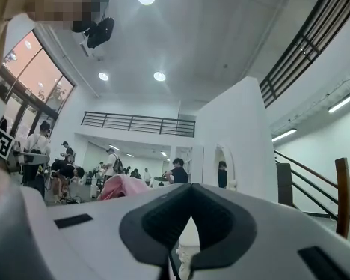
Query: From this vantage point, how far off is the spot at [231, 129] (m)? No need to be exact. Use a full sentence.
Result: The distance from the camera to the spot at [231, 129] is 1.2m.
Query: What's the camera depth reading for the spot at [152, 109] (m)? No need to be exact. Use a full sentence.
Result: As far as I can tell, the spot at [152, 109] is 6.3m from the camera.
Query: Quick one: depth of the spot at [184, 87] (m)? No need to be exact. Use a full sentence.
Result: Along the camera's viewing axis, the spot at [184, 87] is 6.3m out.
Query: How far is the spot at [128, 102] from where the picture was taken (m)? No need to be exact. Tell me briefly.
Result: The spot at [128, 102] appears at a camera distance of 6.5m.
